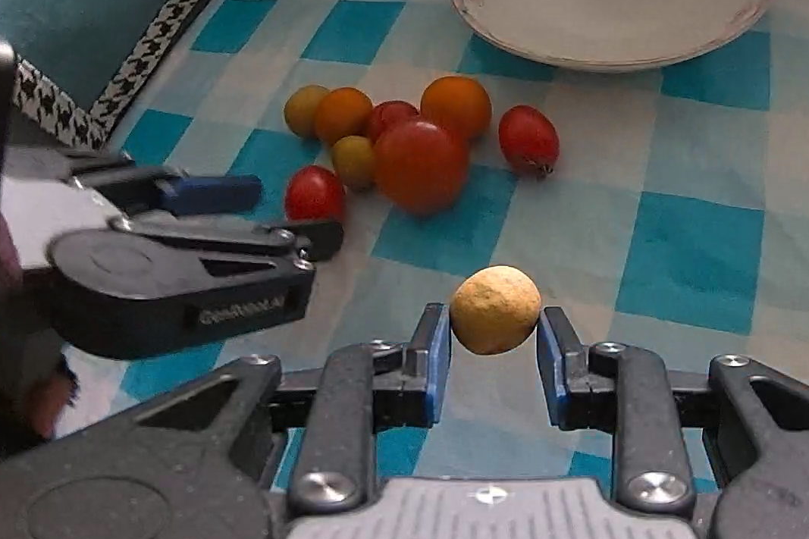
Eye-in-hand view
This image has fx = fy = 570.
Q1. By the rule that equal-sized things look smaller with distance, which of two equal-sized objects at these positions would seem smallest, the red tomato near (526, 133) or the tan round fruit near (497, 304)?
A1. the red tomato

Q2. A curtain is raised over the photo from its bottom edge. Which of the red tomato near (526, 133) or the tan round fruit near (497, 304) gets covered first?
A2. the tan round fruit

